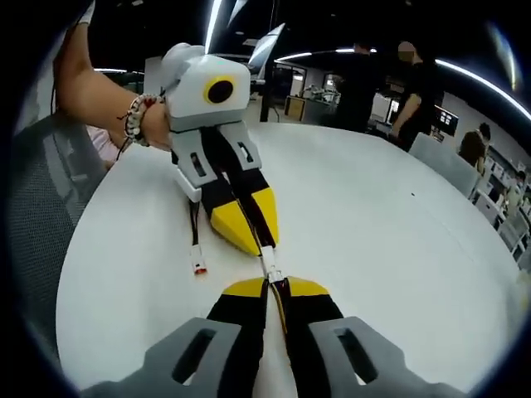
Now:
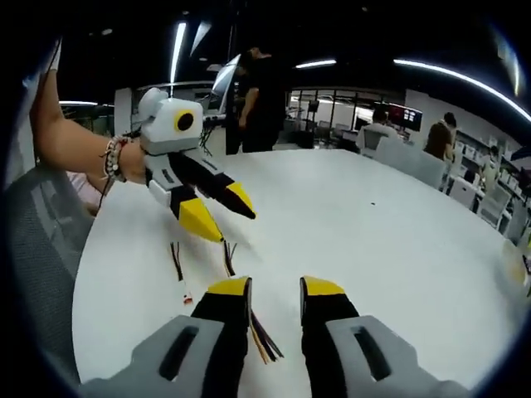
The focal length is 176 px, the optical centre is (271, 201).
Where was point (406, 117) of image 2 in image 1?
[443, 119]
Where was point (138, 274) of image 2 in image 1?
[146, 234]
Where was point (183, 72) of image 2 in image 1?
[218, 44]
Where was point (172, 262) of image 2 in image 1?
[189, 222]
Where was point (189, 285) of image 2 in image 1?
[205, 253]
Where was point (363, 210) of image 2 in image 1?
[401, 199]
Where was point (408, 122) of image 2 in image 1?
[444, 124]
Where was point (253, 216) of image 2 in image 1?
moved
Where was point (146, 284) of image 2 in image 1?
[152, 246]
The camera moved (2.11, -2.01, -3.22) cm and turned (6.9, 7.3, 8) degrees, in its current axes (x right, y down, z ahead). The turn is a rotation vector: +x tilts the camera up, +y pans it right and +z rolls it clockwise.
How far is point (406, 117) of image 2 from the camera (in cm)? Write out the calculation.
Same point in image 1: (443, 119)
Lens distortion: too large to triangulate
Estimated depth ~ 209.0 cm
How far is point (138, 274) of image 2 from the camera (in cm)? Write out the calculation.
Same point in image 1: (146, 234)
Lens distortion: too large to triangulate
Estimated depth ~ 15.6 cm
